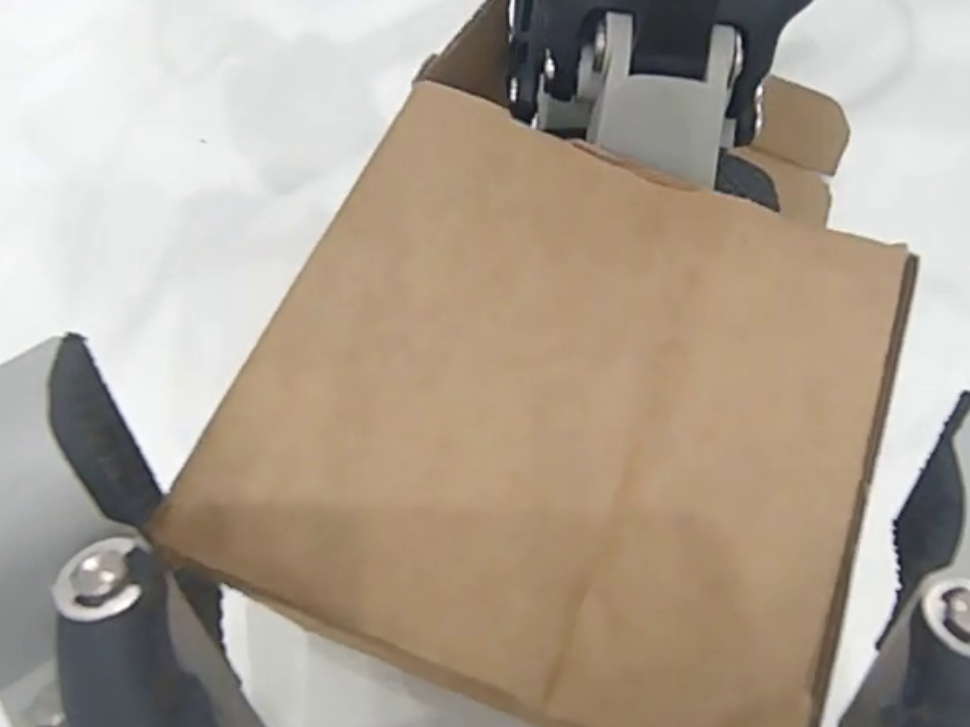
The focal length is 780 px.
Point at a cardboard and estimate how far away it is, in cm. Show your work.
Pixel: (553, 424)
Endpoints: (310, 257), (867, 488)
Span in the image = sqrt((867 - 310)^2 + (488 - 257)^2) = 603 px
Real span ≈ 8.2 cm
Depth = focal length * real span / span in the image = 780 * 8.2 / 603 = 10.6 cm
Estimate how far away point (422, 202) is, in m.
0.116
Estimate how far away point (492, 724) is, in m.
0.154
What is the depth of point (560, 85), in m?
0.134
